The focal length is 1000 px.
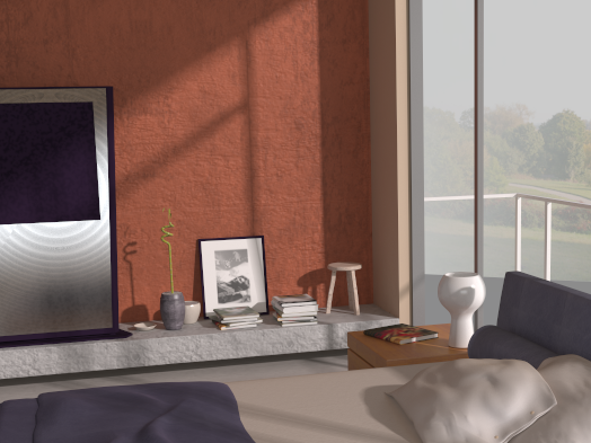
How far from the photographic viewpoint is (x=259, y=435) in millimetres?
3419

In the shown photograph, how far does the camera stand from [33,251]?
20.6ft

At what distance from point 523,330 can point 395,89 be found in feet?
9.34

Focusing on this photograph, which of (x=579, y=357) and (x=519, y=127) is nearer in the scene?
(x=579, y=357)

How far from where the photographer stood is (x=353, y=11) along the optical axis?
23.2 feet

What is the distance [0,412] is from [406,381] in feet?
5.19

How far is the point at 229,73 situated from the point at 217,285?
4.76 ft

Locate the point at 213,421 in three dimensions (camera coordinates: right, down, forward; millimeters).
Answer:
(-290, 710, 3539)

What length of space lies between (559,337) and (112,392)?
1.76 m

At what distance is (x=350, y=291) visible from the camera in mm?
7089

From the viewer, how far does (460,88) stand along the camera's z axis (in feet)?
77.8

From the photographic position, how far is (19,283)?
626cm

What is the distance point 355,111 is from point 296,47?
61 centimetres

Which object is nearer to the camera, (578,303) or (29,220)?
(578,303)

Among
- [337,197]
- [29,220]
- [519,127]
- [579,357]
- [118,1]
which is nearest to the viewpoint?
[579,357]

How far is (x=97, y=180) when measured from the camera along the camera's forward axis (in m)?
6.35

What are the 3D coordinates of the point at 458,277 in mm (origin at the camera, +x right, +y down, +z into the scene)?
(746, 258, 4537)

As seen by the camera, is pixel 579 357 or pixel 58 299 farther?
pixel 58 299

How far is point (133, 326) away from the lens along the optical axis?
663cm

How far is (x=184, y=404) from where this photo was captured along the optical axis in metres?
3.71

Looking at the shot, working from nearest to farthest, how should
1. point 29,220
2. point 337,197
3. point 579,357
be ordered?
point 579,357 < point 29,220 < point 337,197

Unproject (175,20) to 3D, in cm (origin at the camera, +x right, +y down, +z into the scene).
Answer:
(-79, -133, 679)

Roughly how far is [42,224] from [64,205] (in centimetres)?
18
